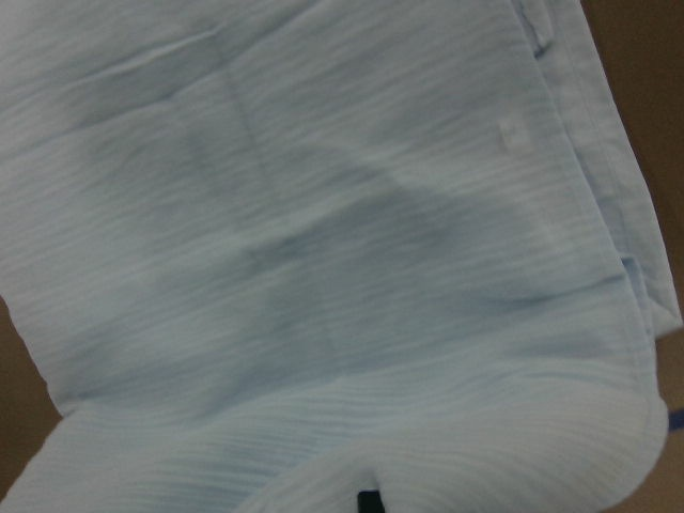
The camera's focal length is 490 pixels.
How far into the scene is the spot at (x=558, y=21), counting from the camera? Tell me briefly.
23.7 centimeters or so.
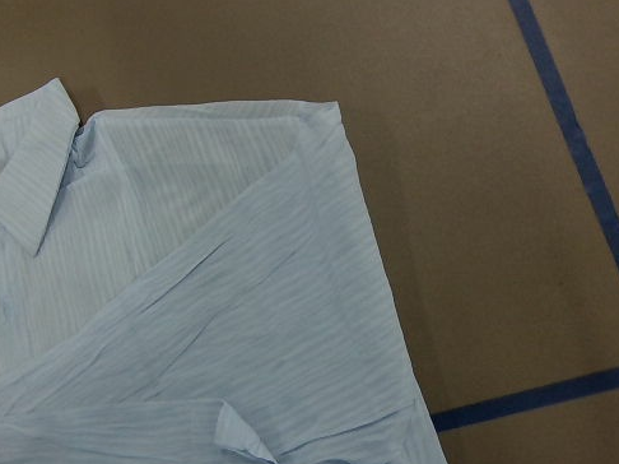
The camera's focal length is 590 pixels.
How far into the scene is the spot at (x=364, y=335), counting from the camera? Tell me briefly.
32.9 centimeters or so.
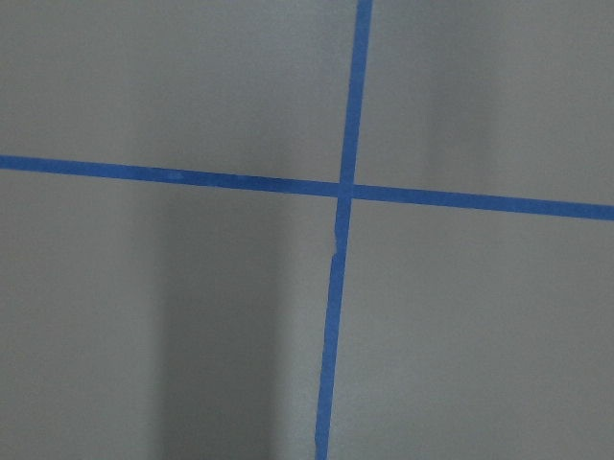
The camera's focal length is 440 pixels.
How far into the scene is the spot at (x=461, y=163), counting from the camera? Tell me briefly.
30.3 centimeters or so.
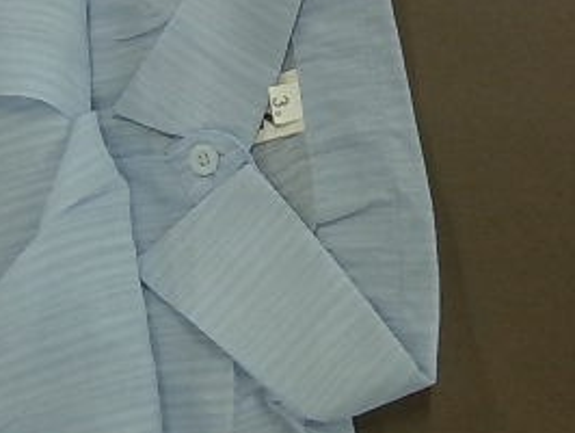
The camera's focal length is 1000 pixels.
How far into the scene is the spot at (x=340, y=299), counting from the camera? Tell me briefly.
37.0 centimeters or so.
